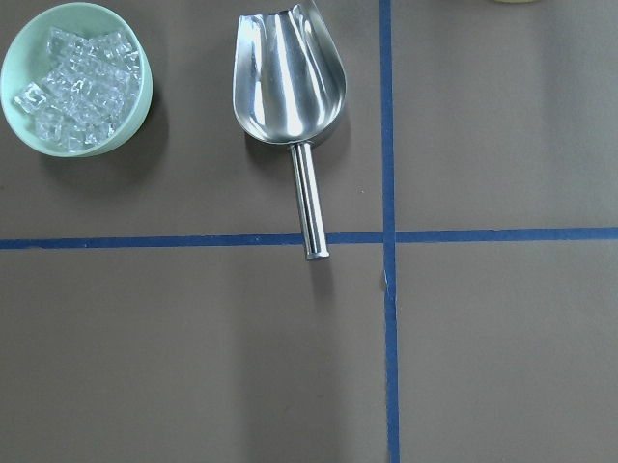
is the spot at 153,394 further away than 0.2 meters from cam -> yes
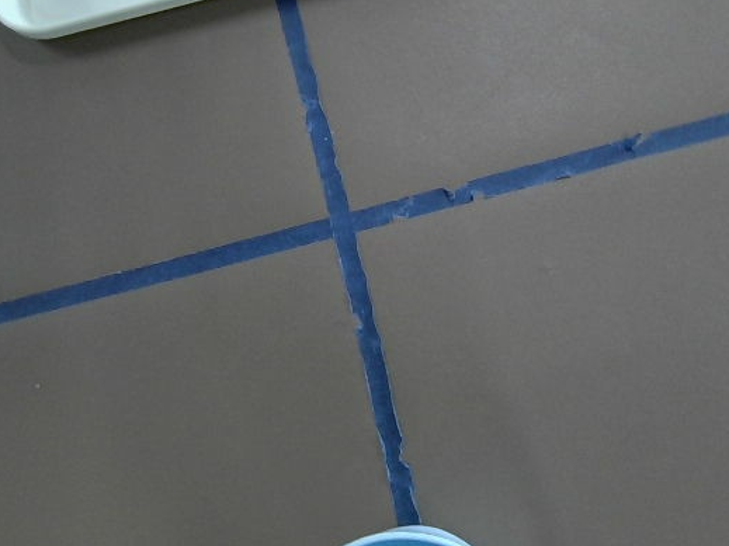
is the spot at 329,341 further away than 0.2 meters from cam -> yes
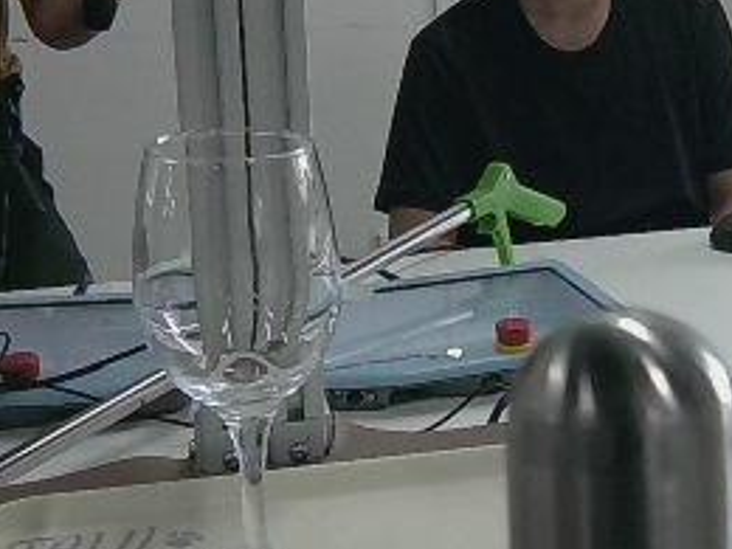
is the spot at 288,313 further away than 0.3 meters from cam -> yes
